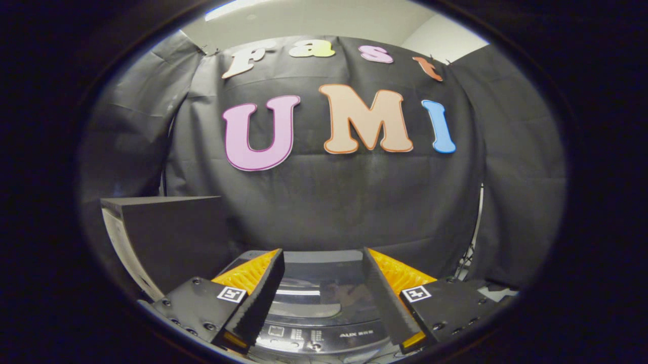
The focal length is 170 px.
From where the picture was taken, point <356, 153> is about 52.3 centimeters away.
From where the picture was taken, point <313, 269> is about 36.8 centimeters away.
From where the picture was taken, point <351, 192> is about 53.4 centimeters away.
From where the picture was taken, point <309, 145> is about 51.1 centimeters away.
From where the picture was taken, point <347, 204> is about 53.6 centimeters away.
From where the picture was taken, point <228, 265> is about 35.5 centimeters away.
